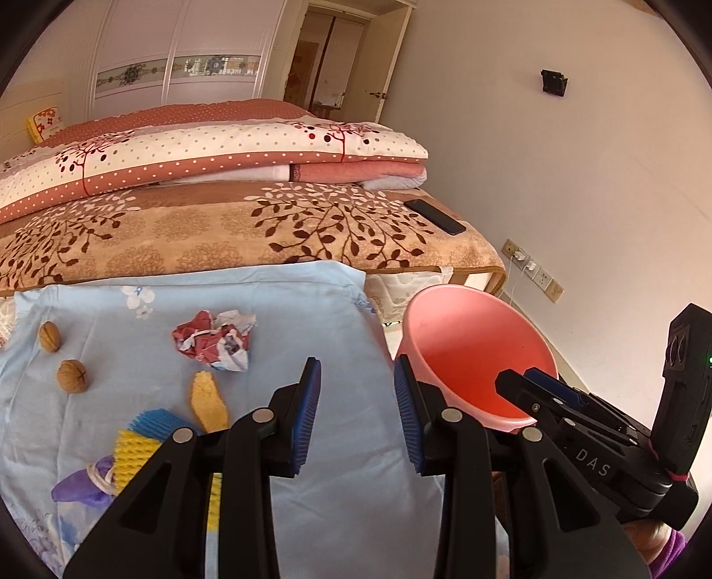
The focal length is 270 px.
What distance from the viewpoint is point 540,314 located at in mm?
1163

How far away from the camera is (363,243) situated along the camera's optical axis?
46.6 centimetres

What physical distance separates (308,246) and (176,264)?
206 mm

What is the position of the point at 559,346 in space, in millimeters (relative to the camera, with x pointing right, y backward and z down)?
(995, -1062, 260)

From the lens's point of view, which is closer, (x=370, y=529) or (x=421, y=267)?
(x=370, y=529)

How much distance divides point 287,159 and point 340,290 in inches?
14.04

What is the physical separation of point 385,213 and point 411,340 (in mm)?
367

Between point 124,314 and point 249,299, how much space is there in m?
0.162

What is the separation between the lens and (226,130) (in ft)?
1.469

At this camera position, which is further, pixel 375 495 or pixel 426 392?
pixel 375 495

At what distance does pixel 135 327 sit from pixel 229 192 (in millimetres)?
343

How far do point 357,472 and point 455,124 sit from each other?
6.411 feet

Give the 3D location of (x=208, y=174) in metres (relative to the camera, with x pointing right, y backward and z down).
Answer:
(-0.320, -0.486, -0.255)

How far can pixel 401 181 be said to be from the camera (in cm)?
70.1

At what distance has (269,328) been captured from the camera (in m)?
0.285

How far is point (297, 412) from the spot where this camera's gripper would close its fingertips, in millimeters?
53

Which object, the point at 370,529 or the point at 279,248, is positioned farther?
the point at 279,248

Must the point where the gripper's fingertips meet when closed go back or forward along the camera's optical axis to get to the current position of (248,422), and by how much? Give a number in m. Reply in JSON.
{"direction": "back", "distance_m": 0.058}

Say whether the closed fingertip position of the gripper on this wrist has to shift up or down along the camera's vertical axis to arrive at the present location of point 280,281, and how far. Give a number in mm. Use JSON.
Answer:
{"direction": "up", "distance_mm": 51}

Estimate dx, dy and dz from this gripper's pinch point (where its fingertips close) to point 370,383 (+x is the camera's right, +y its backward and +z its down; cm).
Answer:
(1.3, -12.9, 5.3)

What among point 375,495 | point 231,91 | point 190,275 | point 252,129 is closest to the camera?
point 375,495

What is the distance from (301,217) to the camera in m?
0.463

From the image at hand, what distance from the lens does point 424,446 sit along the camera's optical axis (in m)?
0.068

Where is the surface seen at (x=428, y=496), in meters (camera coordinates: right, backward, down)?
(0.057, -0.172, 0.164)

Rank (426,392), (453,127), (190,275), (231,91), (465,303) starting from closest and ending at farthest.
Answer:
1. (426,392)
2. (190,275)
3. (465,303)
4. (453,127)
5. (231,91)

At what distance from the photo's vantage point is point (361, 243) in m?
0.464

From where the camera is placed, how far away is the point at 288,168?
0.559m
